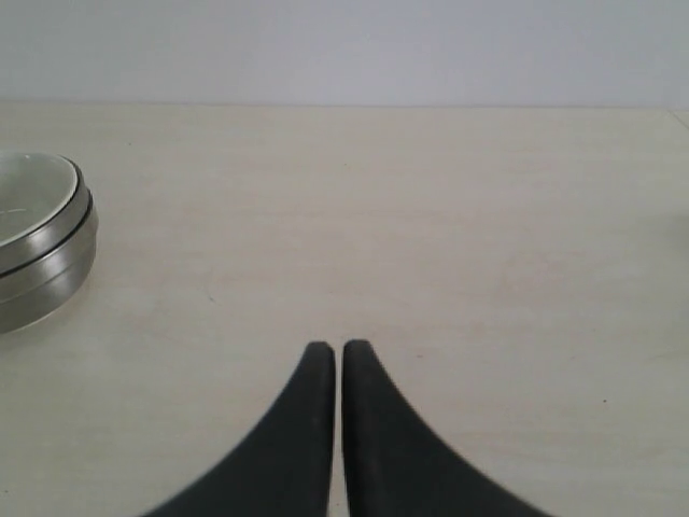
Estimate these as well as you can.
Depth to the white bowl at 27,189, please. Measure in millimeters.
Around 389 millimeters
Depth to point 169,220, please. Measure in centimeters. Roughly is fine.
Around 46 centimeters
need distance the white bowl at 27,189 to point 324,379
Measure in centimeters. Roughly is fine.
Around 37 centimeters
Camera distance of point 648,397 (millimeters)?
Around 310 millimeters
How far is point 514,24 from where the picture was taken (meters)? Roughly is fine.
Around 0.60 meters
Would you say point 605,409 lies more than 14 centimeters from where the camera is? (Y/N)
Y
